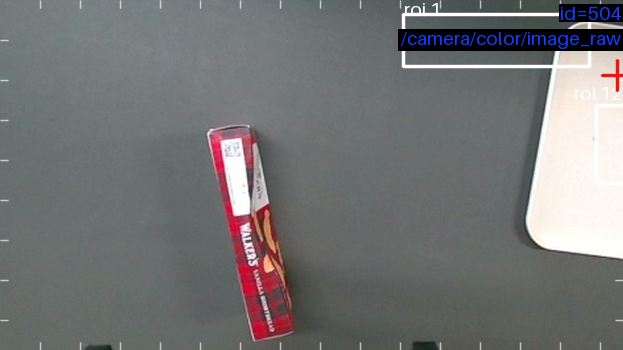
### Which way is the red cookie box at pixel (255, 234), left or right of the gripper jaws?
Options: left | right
left

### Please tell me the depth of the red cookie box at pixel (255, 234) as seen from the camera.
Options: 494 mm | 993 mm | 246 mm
494 mm

